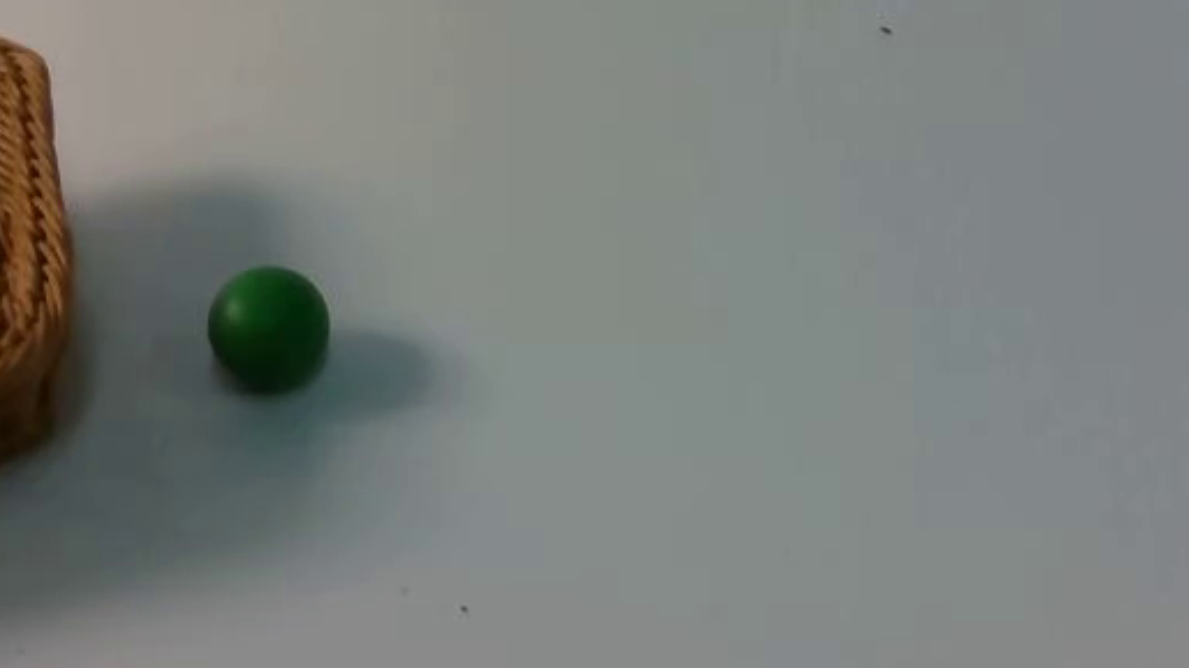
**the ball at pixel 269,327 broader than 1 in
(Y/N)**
Y.

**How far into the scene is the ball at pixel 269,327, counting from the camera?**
50.6 cm.

